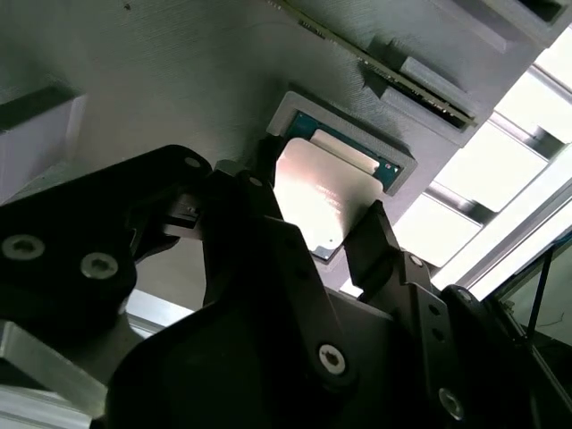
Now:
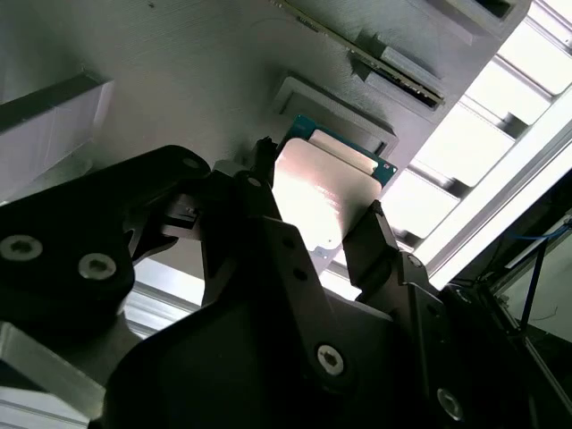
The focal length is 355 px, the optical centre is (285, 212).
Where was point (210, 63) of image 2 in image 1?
[198, 73]
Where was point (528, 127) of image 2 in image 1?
[564, 146]
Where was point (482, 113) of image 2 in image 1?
[509, 129]
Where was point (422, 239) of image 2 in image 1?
[439, 268]
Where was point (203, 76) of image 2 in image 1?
[190, 89]
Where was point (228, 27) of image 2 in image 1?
[218, 32]
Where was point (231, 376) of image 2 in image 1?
on the gripper
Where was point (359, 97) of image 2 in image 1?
[371, 113]
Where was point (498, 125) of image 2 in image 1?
[527, 142]
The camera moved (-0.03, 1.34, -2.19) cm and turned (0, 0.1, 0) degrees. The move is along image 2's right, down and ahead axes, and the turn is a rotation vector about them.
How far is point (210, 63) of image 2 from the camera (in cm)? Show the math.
In image 1: (198, 73)
Lens distortion: small
Corrected for the turn = (198, 73) rotated by (0, -0.1, 0) degrees = (197, 73)
Disparity in x = 197 - 210 = -13 px
Pixels from centre = 197 - 285 = -88 px
Depth = (focal length · move right - pixels from centre · move ahead) / disparity = (355 · (-0.03) - (-88) · (-2.19)) / (-13) = (-10.65 - 192.72) / (-13) = -203.37 / (-13) = 15.6 cm
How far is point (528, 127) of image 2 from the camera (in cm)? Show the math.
In image 1: (564, 146)
Lens distortion: small
Corrected for the turn = (564, 146) rotated by (0, -0.1, 0) degrees = (563, 146)
Disparity in x = 563 - 528 = 35 px
Pixels from centre = 563 - 285 = 278 px
Depth = (focal length · move right - pixels from centre · move ahead) / disparity = (355 · (-0.03) - 278 · (-2.19)) / 35 = (-10.65 - (-608.82)) / 35 = 598.17 / 35 = 17.1 cm
